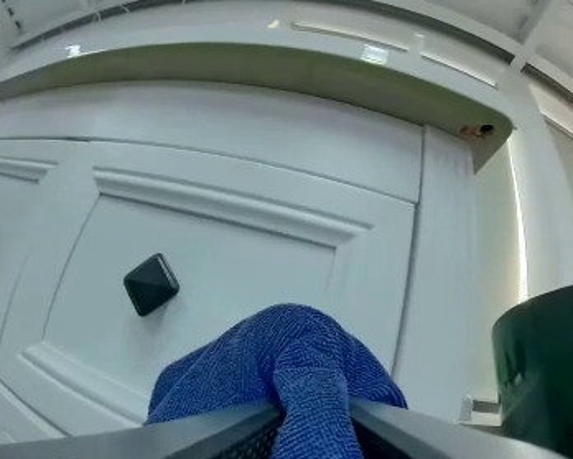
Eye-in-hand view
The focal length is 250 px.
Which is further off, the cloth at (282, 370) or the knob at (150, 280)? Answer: The knob
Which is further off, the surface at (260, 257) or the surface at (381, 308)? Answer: The surface at (260, 257)
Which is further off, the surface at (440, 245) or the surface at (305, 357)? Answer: The surface at (440, 245)
